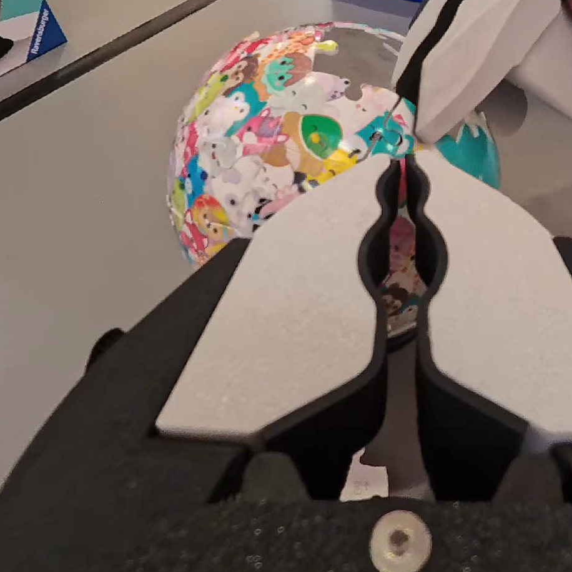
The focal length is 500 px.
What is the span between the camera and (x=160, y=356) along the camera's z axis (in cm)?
8.2

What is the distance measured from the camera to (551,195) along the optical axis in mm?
263

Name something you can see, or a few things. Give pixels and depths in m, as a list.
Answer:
- grey table (4,276): 0.306 m
- puzzle ball (276,147): 0.147 m

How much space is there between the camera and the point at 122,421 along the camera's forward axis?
75mm

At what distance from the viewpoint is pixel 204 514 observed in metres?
0.06

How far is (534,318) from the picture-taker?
0.242 feet

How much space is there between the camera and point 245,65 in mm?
158

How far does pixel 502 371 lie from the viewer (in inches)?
2.69
